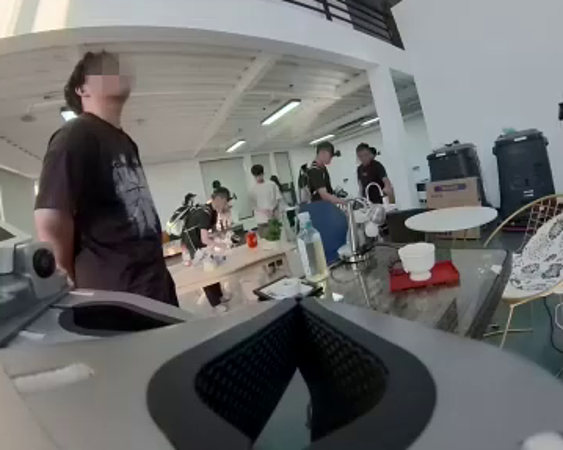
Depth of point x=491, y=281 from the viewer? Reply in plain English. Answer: Relative to the camera, point x=491, y=281 sits at a depth of 49.8 cm.
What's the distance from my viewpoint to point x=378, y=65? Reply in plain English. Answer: The range from the camera to point x=378, y=65 is 250.7 cm.
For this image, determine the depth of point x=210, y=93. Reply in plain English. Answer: Point x=210, y=93 has a depth from the camera of 315.6 cm.
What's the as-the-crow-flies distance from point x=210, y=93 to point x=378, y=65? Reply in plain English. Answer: From point x=210, y=93 to point x=378, y=65 it is 244.9 cm.
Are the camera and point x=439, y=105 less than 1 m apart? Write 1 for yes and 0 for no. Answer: 0
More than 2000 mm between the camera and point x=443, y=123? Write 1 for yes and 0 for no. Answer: 1
